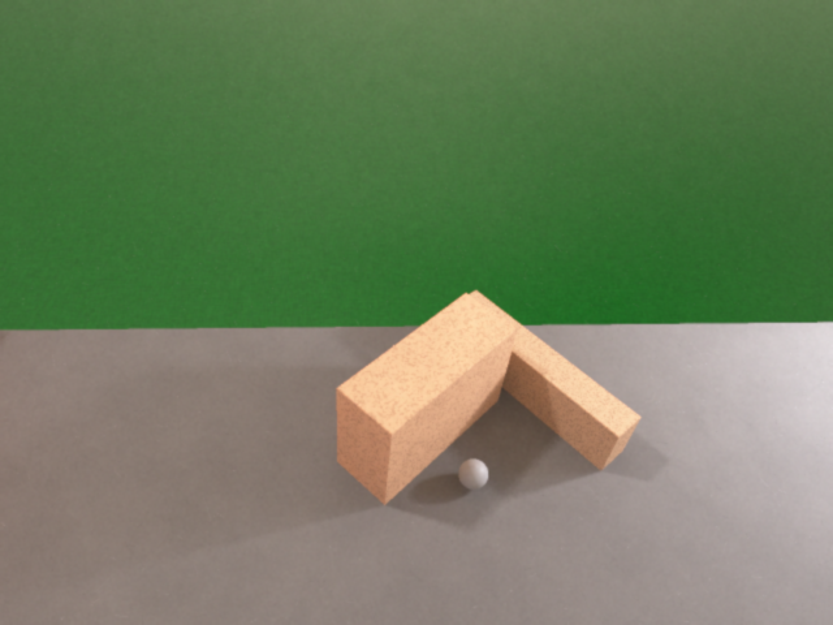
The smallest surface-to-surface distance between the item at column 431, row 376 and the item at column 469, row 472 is 28 mm.
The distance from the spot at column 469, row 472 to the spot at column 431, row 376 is 110 mm.
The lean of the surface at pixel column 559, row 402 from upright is 0°.
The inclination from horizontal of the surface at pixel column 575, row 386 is 0°.
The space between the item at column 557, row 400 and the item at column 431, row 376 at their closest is 18 mm.
